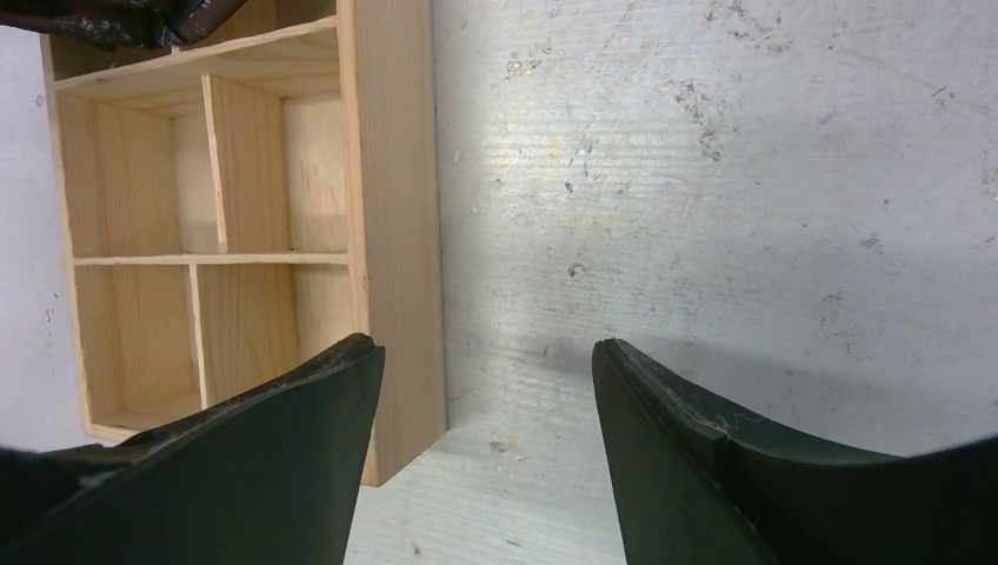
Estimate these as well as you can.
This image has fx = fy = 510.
1. Is the wooden tray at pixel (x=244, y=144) at a distance of less than 8 inches from the tips of the gripper fingers?
Yes.
